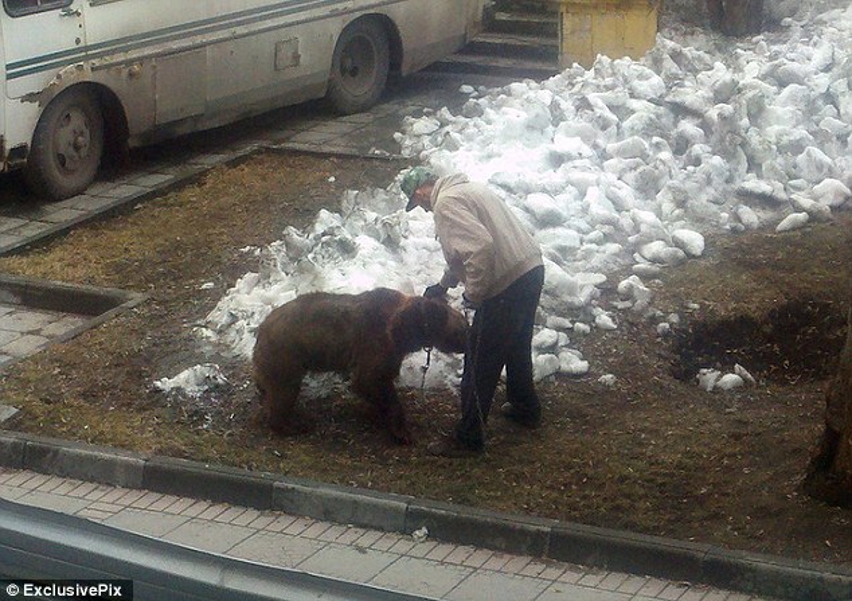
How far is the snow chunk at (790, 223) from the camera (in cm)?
1035.2
